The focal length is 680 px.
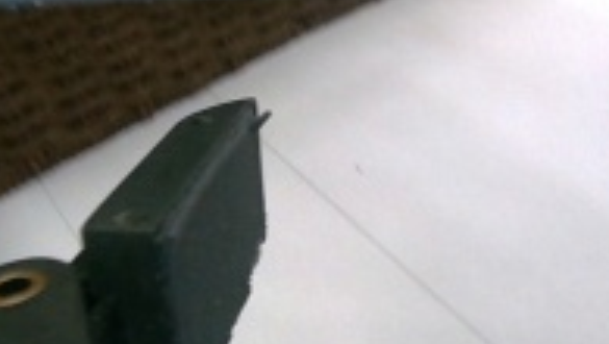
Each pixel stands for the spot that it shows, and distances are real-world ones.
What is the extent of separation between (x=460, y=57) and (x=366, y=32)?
5.9 cm

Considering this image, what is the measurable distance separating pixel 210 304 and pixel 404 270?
201 mm

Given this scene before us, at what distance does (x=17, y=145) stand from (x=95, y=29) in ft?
0.208

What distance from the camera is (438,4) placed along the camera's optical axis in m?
0.391

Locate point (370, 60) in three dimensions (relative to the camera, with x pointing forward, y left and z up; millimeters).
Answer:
(367, -37, 61)

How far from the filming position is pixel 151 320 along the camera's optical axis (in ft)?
0.229

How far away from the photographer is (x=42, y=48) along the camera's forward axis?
316 mm

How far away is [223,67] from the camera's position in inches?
14.62

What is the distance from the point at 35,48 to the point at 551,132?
234 millimetres

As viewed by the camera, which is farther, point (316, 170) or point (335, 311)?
point (316, 170)

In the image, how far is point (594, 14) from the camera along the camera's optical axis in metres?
0.358

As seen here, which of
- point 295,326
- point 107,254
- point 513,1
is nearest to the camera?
point 107,254

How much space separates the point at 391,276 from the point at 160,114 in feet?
0.526

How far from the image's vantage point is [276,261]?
28.8cm

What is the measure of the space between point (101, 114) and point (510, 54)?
20.9cm

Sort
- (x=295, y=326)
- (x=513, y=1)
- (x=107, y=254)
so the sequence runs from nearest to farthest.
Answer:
(x=107, y=254) < (x=295, y=326) < (x=513, y=1)

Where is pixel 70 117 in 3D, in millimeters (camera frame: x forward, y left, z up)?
(341, 108, 27)

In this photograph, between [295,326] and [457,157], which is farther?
[457,157]

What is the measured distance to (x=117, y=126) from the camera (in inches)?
14.06

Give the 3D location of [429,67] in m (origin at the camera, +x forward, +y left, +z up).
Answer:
(0.354, -0.067, 0.056)

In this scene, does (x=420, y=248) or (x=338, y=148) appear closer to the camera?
(x=420, y=248)

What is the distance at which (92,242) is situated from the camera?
0.224 ft

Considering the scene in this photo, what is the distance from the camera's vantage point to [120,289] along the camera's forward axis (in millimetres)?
69
